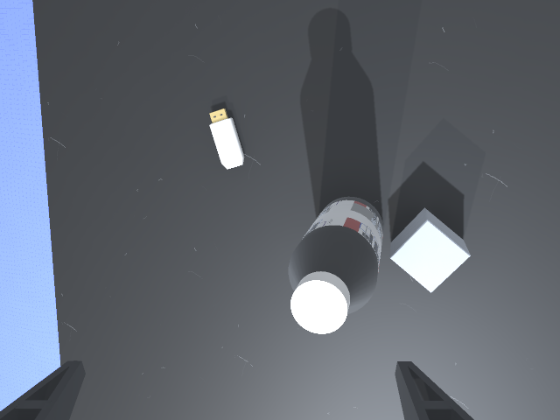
At what distance from the camera does the spot at (148,12) appear (centimetres)? Leave out the unit. Answer: 38.5
In this picture, how far from the camera is the bottle seen at (336,264) (centimetres)? Leave out the unit. Answer: 25.3
Which is closer to where the photo was taken from, the block seen at (428,250) or the plug seen at (226,139)? Answer: block
Between the spot at (521,8) and the spot at (439,292), which is nearer the lens? Answer: spot at (521,8)
Report the point-to-point distance between the plug seen at (226,139) and the spot at (439,292). (in centimetres) Leave out the unit. Answer: 22.0
